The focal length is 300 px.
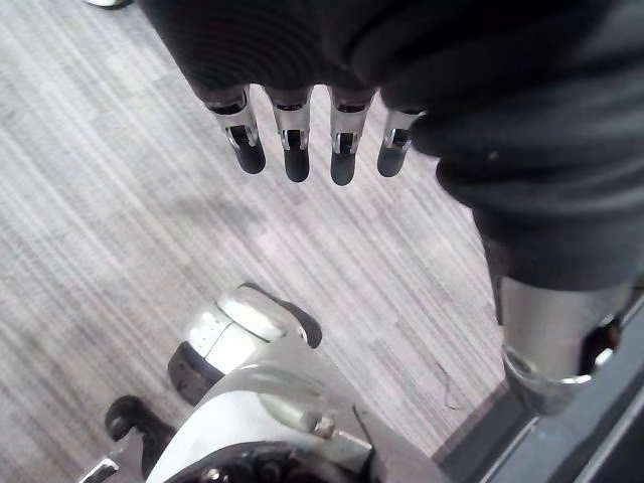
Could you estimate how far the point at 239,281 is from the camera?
1.885 feet

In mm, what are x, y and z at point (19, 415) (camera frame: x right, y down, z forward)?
(-492, 260, 471)

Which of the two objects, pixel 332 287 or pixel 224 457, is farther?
pixel 332 287

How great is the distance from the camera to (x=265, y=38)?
70mm

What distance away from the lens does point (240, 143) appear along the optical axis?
0.498 ft

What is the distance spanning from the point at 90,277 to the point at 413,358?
618mm

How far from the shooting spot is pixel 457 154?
64 mm

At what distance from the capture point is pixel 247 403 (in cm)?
13.0

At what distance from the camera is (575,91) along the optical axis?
48mm

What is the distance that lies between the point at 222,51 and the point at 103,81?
636 mm

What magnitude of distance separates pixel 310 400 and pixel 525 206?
114 mm

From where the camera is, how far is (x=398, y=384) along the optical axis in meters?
0.621

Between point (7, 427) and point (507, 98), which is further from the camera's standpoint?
point (7, 427)

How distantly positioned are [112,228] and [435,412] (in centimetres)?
70.7

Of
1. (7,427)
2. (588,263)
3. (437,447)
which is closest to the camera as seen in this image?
(588,263)

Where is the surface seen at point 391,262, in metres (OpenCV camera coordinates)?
(0.129, 0.025, 0.640)

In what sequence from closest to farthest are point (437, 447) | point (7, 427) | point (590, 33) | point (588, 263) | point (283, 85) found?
point (590, 33)
point (588, 263)
point (283, 85)
point (7, 427)
point (437, 447)

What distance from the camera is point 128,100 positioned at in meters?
0.544

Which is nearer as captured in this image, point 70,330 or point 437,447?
point 70,330

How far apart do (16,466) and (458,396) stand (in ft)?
2.581

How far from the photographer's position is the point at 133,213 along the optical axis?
0.541 metres

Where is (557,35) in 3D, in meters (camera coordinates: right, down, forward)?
(0.033, -0.032, 0.045)

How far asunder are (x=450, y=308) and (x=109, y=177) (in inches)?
27.69
